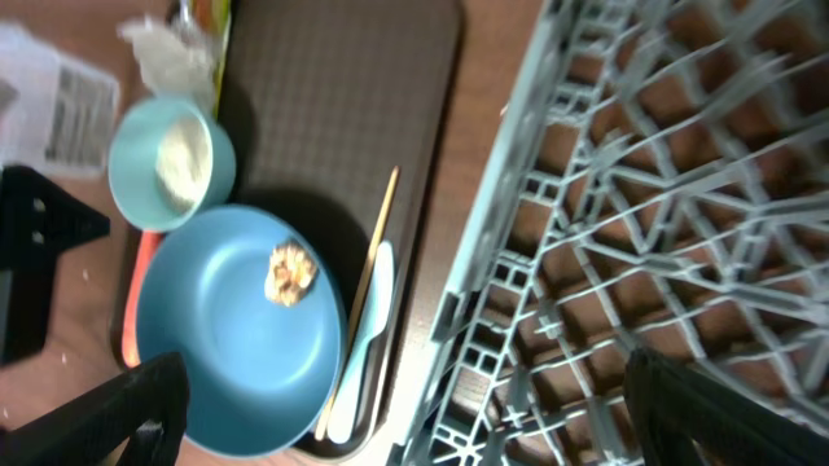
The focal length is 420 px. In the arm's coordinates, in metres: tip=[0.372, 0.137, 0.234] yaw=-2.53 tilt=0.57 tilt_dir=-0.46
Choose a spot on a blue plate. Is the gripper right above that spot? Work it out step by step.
Blue plate: pixel (261, 348)
Spot straight below the gripper: (503, 297)
Gap right in the image: about -0.218 m
Gap up in the image: about -0.053 m
Image right, in the arm's axes = (cos(yaw), sin(yaw)) = (cos(-2.53), sin(-2.53)) = (-0.819, -0.574)
Image up, in the arm's axes = (-sin(yaw), cos(yaw)) = (0.574, -0.819)
Move = gap right * image right + gap up * image up = -0.218 * (-0.819, -0.574) + (-0.053) * (0.574, -0.819) = (0.148, 0.169) m
Goal = tip + move = (0.372, 0.137) + (0.148, 0.169) = (0.520, 0.306) m
Length of the move = sqrt(0.148^2 + 0.169^2) = 0.225 m
Lined up (within 0.02 m)? 0.225 >= 0.02, so no
